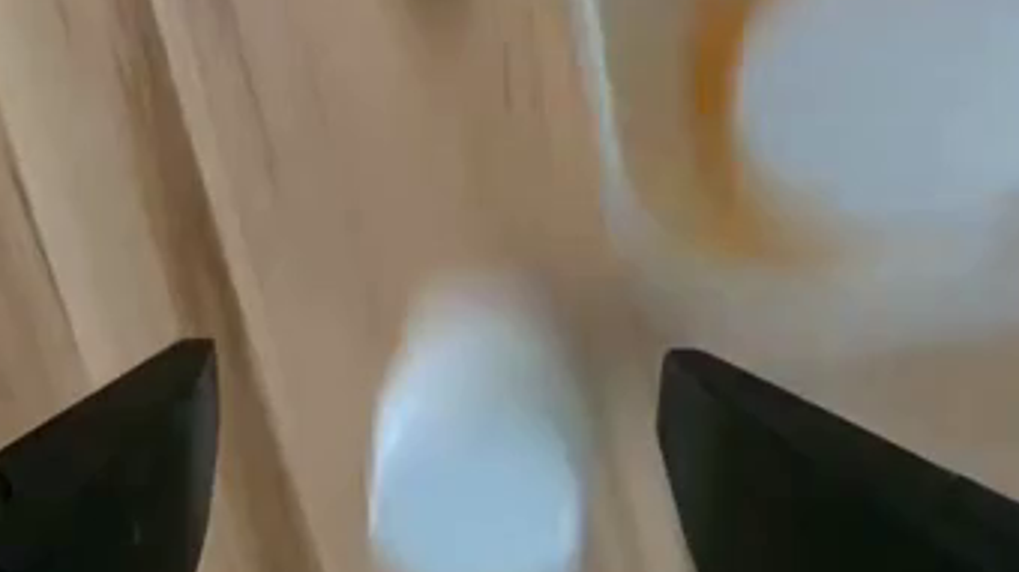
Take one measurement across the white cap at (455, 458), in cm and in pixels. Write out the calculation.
Real span ≈ 3.4 cm
Edge pixels: (376, 458), (579, 458)
Apparent span = 579 - 376 = 203 px
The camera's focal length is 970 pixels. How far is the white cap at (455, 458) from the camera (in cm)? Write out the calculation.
Depth = focal length * real span / apparent span = 970 * 3.4 / 203 = 16.2 cm
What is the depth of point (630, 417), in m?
0.223
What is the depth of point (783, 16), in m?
0.140
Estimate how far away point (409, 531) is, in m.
0.162
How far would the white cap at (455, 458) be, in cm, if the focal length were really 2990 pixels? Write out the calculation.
Depth = focal length * real span / apparent span = 2990 * 3.4 / 203 = 50.1 cm
